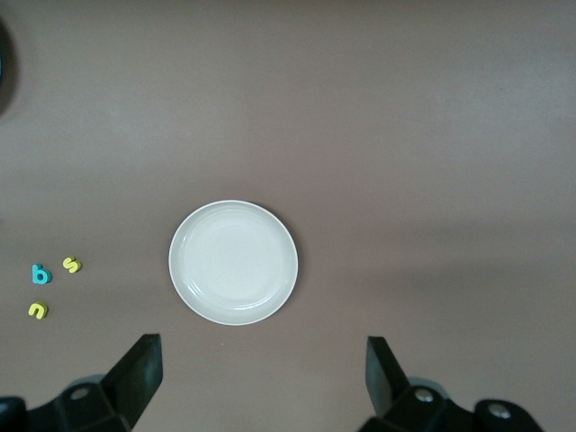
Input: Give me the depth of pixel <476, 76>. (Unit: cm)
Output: 50.4 cm.
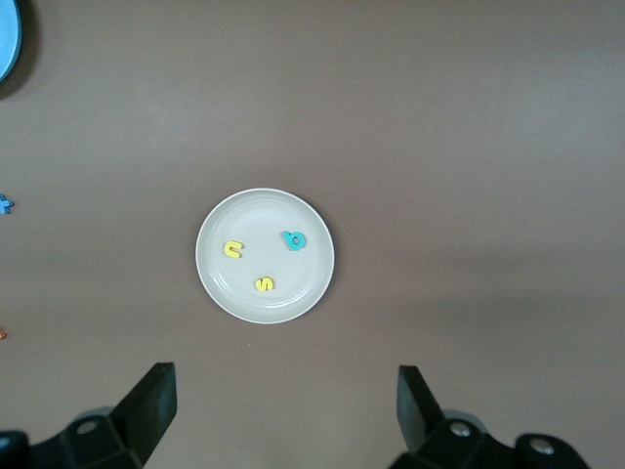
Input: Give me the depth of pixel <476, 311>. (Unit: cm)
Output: 56.6 cm.
